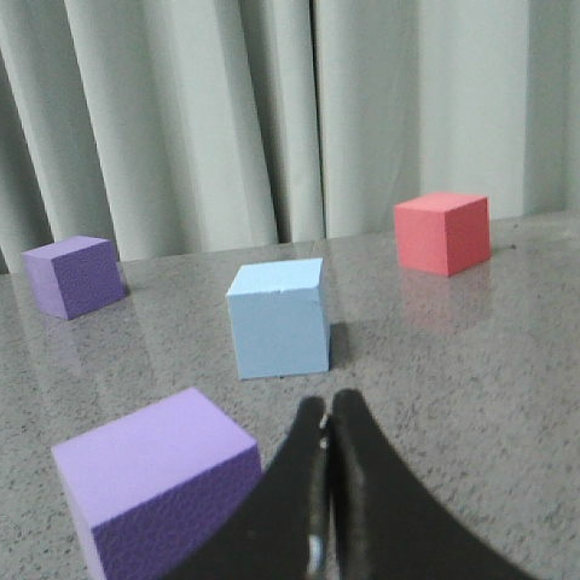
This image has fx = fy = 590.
Pushing the purple cube near (x=154, y=480) from its right side in the image, would it travel toward the edge or the middle of the photo?
the edge
If I poke the purple cube near (x=154, y=480) on its left side, will it slide toward the centre of the photo?
yes
